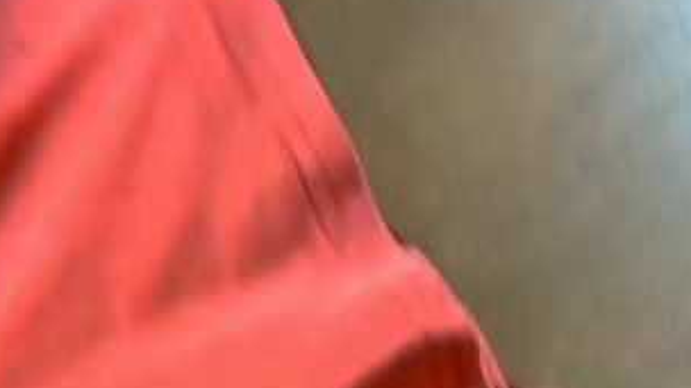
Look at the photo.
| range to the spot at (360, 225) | 7.9 in. |
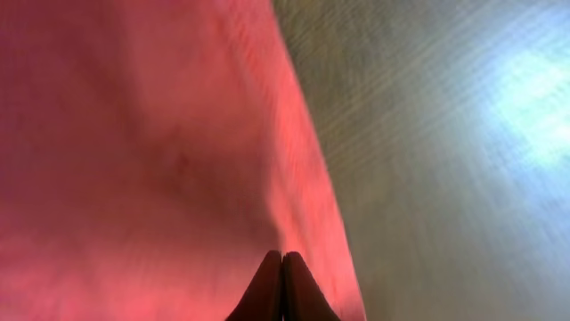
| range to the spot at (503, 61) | 2.8 in. |
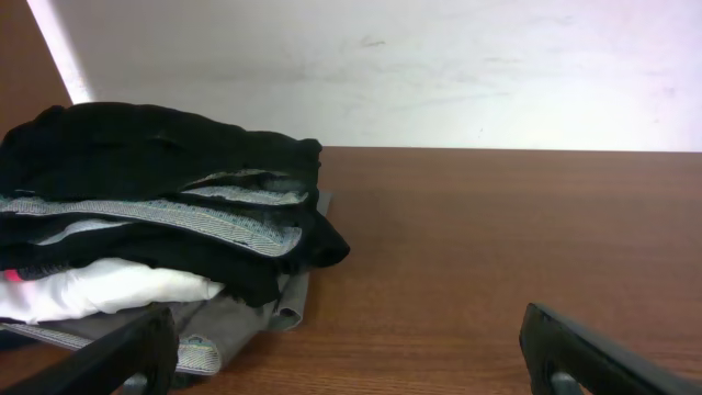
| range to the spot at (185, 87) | 24.6 in. |
